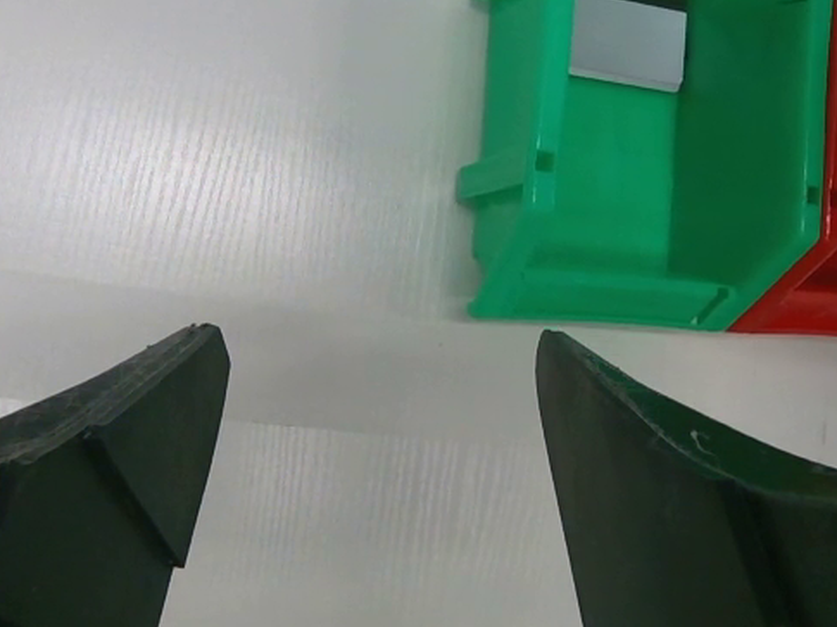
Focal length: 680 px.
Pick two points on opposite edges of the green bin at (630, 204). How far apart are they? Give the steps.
Physical size ≈ 13.1 cm
Edges: (488, 74), (824, 93)
Size in the image = √((824 - 488)² + (93 - 74)²) = 337 px
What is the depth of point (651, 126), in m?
0.328
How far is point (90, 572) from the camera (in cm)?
8.6
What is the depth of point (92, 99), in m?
0.267
